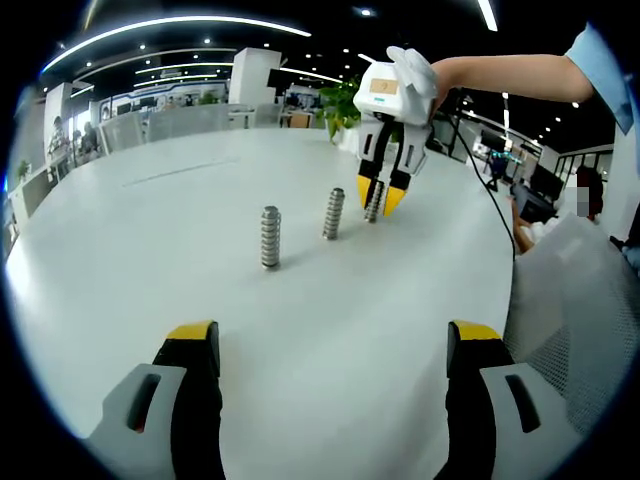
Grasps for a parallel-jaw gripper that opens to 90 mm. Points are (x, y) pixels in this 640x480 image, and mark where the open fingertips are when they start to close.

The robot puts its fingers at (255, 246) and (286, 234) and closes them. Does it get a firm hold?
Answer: Yes

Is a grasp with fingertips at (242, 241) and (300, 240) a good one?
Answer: Yes

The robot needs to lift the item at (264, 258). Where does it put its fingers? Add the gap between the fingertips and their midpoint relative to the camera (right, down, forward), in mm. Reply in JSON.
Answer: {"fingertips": [[259, 229], [283, 255]], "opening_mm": 42, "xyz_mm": [-48, 7, 172]}

